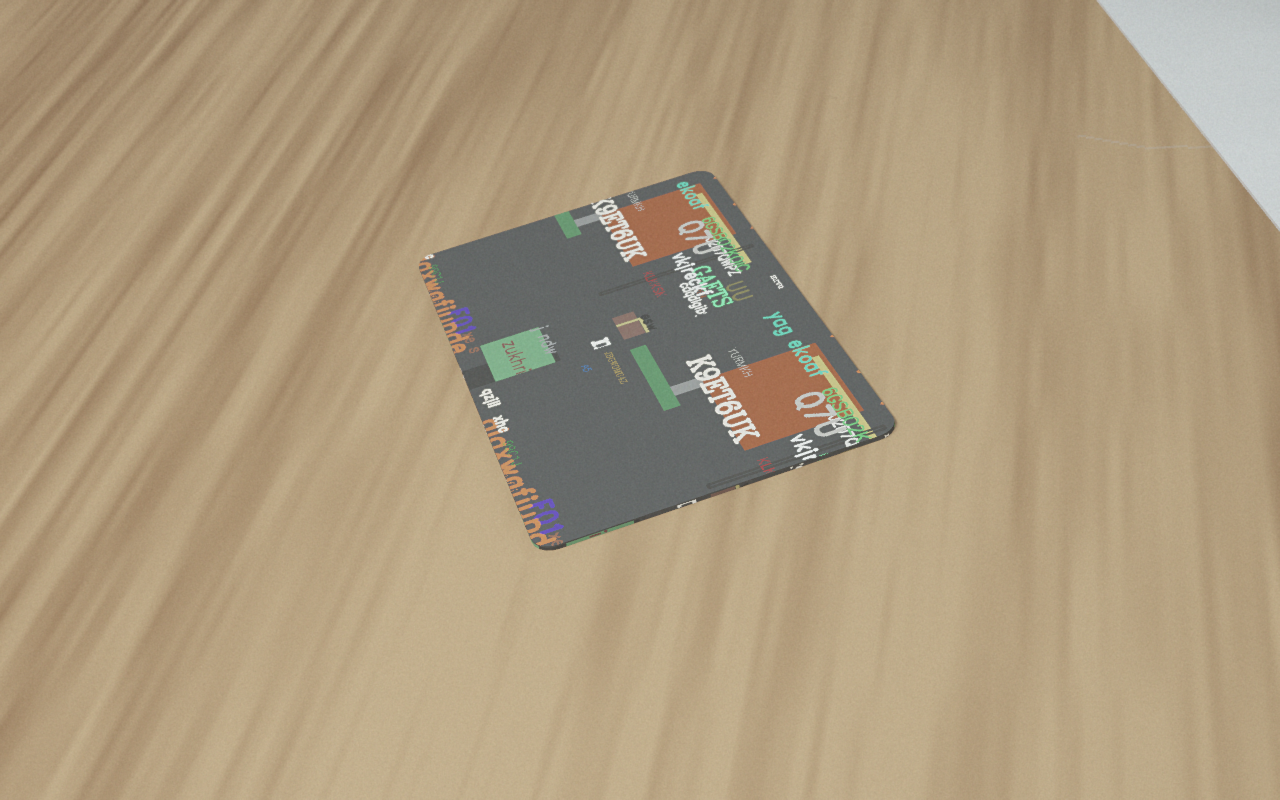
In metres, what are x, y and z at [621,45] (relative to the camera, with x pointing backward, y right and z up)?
(-0.381, -0.004, 0.072)

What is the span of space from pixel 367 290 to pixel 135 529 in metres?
0.064

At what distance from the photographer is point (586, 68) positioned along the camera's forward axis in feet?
1.233

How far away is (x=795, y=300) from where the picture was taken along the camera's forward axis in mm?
295

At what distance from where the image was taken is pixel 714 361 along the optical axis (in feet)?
0.938

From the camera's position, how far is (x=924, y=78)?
1.139 ft

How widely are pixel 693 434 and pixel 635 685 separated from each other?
0.049 m

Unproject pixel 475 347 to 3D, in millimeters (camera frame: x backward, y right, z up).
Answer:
(-301, -26, 8)

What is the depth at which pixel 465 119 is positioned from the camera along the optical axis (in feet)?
1.206

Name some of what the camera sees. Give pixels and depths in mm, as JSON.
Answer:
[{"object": "card", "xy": [643, 359], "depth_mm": 290}]

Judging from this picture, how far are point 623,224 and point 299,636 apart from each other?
10.2cm

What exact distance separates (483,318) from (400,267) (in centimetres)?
2.7

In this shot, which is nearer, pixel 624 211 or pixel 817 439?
pixel 817 439

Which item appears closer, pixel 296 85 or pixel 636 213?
pixel 636 213

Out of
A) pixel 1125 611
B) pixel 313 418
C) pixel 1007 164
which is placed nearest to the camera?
pixel 1125 611

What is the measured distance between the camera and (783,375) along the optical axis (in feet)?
0.918

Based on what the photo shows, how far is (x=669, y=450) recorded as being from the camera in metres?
0.270

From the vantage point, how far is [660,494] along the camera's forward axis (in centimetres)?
26.3
